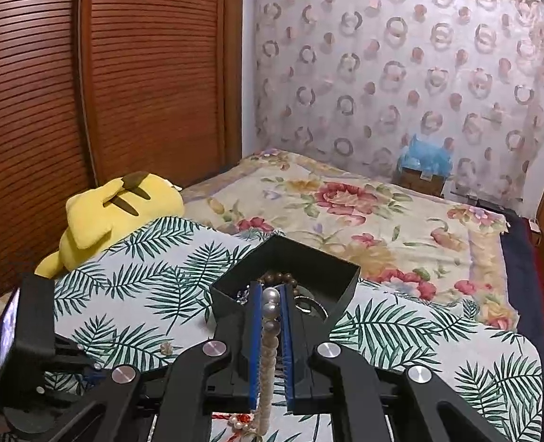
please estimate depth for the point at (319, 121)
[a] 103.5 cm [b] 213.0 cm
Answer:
b
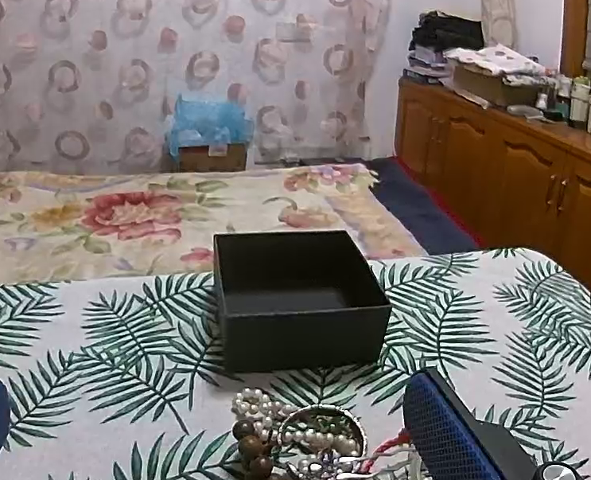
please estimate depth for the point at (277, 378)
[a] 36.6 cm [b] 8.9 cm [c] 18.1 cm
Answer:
a
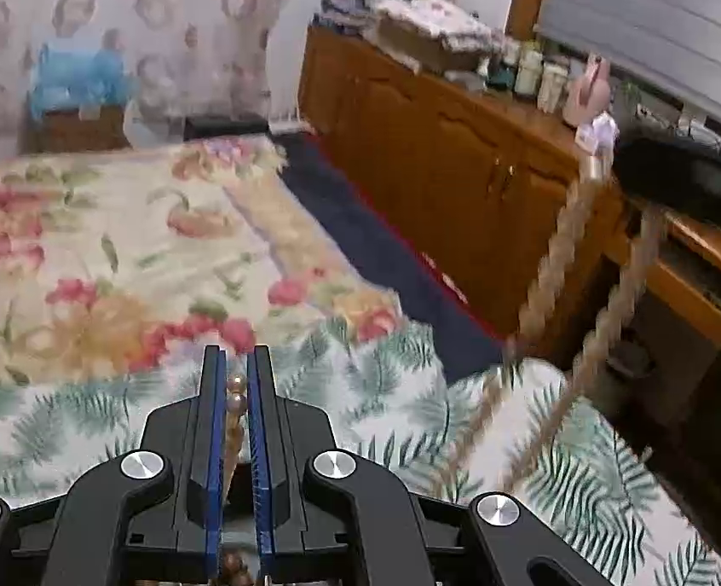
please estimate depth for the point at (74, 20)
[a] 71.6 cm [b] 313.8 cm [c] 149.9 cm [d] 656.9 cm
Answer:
c
